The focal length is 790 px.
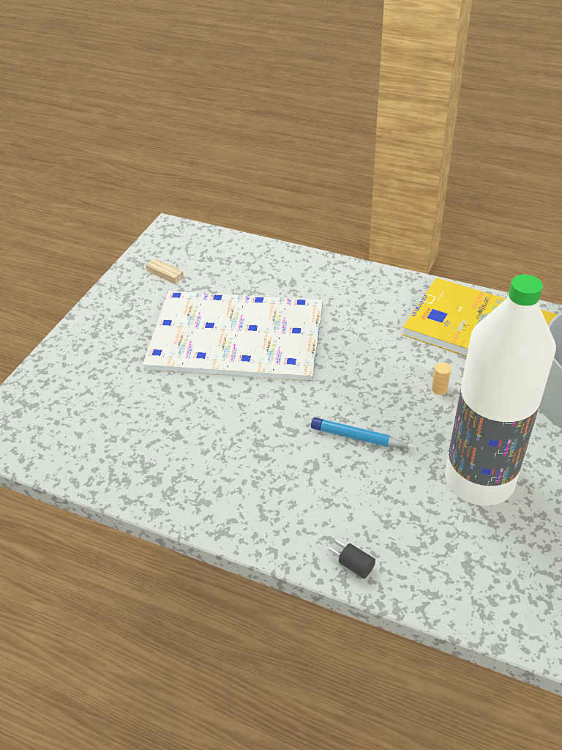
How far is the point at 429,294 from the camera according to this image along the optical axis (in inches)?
48.38

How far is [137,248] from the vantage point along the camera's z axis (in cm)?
136.7

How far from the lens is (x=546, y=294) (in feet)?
8.611

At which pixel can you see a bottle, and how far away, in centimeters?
[500, 396], 83.3 centimeters

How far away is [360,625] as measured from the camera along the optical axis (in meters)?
1.815

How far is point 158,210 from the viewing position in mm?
3051

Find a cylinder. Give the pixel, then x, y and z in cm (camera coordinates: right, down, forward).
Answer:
(441, 378), at (22.0, 0.4, 107.7)

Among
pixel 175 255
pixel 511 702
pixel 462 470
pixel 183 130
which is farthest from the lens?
pixel 183 130

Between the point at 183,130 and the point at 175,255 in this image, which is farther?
the point at 183,130

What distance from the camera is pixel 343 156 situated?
3.295 meters

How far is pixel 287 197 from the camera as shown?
121.59 inches

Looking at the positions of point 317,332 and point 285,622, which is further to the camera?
point 285,622

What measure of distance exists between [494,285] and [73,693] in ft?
5.941

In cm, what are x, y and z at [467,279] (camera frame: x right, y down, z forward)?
(63.7, -32.7, 269.5)

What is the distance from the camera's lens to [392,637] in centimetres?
179.2

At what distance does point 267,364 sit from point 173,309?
19.6 cm

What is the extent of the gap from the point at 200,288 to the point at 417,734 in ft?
3.425

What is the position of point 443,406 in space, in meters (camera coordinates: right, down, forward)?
(0.224, 0.043, 1.086)

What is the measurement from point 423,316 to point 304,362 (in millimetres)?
203
